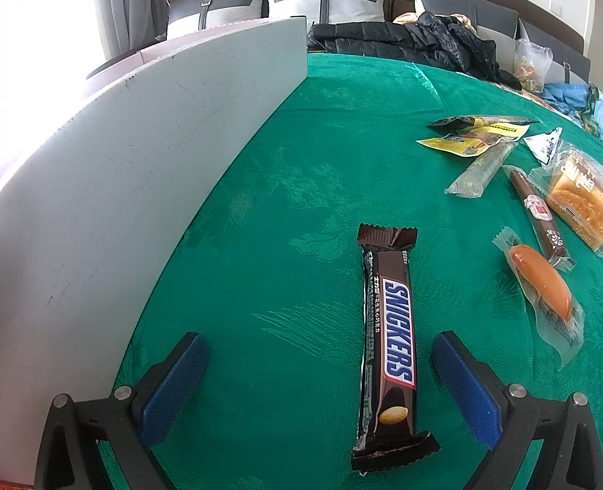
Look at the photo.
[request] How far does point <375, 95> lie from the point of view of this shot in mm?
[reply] Roughly 277 mm
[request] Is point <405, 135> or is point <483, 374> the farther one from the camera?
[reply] Point <405, 135>
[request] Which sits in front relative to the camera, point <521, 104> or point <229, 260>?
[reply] Point <229, 260>
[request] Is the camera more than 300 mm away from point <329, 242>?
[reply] No
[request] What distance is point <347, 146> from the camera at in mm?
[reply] Roughly 200 mm
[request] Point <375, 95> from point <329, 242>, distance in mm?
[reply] Roughly 239 mm
